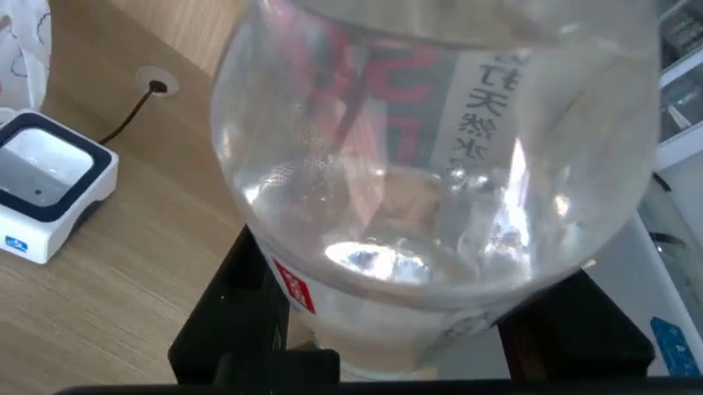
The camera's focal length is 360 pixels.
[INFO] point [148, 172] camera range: 457 mm
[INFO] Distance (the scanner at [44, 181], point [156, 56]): 320 mm
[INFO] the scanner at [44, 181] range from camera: 329 mm
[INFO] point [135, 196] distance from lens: 430 mm
